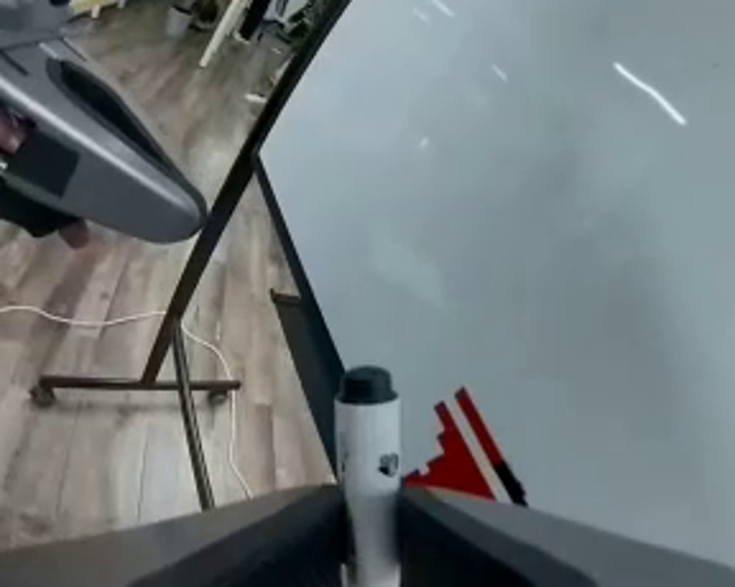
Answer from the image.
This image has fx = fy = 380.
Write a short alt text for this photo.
A gripper holds an upright item in front of a board on a wheeled stand, with a wooden floor to the left.
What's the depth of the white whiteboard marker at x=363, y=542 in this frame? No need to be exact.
About 4 inches.
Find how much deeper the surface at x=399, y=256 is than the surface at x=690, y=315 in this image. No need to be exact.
About 6 inches.
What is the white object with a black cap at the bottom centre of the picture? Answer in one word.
Marker
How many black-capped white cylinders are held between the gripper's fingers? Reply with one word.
One
